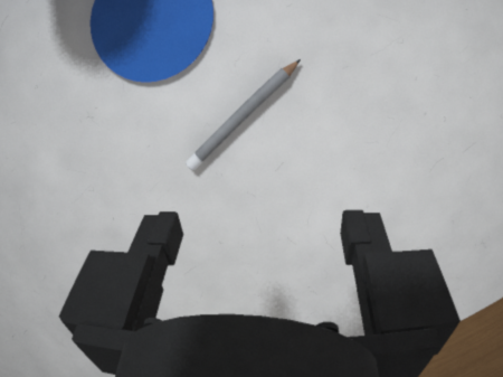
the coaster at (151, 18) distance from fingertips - 0.163 metres
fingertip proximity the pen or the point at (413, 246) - the pen
